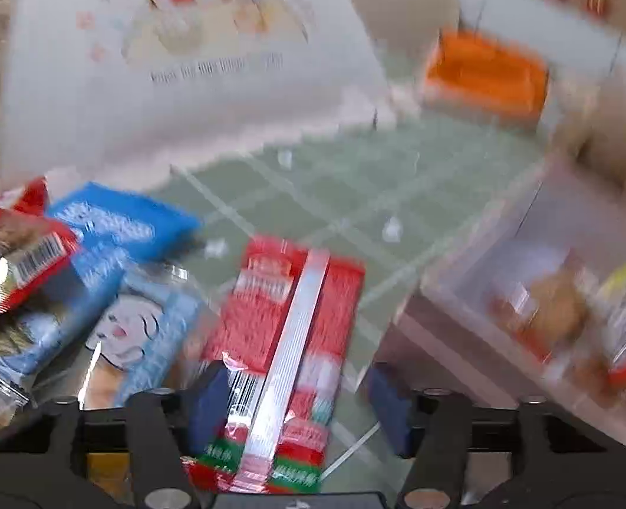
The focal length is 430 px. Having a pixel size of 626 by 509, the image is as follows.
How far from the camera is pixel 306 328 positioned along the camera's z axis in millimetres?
196

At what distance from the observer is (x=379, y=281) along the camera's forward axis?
0.789 ft

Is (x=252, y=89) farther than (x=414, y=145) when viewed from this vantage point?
No

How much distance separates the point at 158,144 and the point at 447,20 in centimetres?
112.8

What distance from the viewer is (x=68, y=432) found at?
0.221 feet

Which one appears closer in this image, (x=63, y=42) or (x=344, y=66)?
(x=63, y=42)

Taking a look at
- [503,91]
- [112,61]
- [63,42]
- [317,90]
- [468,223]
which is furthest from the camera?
[503,91]

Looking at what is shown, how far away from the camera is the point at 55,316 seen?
160mm

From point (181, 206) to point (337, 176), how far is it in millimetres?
116

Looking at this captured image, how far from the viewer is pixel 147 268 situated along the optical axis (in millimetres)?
199

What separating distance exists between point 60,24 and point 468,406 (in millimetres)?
307

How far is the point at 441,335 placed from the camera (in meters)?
0.141

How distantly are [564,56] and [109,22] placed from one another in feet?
3.846

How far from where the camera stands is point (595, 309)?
211 millimetres

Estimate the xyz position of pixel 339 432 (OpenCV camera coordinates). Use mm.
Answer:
(11, 73, 171)

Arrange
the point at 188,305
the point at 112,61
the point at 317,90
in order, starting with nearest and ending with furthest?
the point at 188,305, the point at 112,61, the point at 317,90

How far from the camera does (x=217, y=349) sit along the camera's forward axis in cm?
17.9

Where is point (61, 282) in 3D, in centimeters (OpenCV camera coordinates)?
(-11.2, 1.2, 17.3)

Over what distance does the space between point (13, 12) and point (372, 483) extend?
335 millimetres

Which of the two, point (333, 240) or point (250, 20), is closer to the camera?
point (333, 240)

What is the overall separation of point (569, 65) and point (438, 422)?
1.256 meters

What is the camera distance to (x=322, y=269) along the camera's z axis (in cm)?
22.7

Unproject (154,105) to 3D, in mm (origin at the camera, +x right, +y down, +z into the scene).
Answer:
(-110, -105, 282)
